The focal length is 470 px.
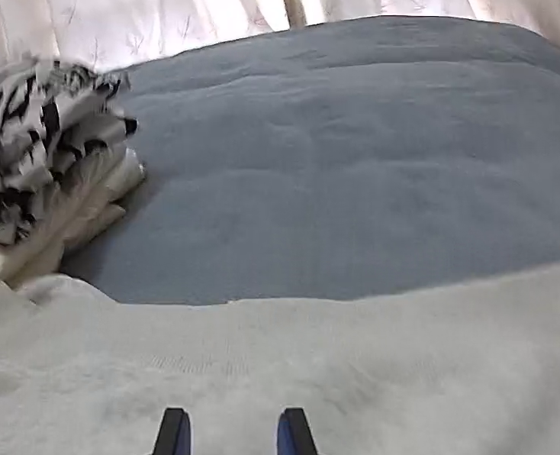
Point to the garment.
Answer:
(384, 385)

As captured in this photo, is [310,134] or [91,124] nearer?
[91,124]

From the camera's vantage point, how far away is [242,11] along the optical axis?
3.768ft

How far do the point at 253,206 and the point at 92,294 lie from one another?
18.2 centimetres

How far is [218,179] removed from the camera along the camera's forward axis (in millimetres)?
491

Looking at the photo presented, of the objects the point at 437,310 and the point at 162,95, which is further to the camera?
the point at 162,95

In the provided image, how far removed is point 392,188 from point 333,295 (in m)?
0.149

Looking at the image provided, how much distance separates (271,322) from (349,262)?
0.127 meters

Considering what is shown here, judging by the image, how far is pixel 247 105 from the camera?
633mm

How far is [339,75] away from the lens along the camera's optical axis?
702 millimetres

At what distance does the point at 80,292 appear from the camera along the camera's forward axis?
0.973 ft

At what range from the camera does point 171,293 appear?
1.136ft

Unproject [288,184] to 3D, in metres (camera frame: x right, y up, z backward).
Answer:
(0.008, 0.042, -0.455)

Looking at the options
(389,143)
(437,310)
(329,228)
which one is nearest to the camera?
(437,310)

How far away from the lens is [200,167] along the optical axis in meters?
0.519

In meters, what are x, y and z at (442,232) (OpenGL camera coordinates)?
(0.128, -0.001, -0.355)

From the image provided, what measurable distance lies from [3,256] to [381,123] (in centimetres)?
42.1

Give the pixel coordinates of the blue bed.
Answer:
[384, 141]

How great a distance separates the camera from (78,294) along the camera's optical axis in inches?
11.70
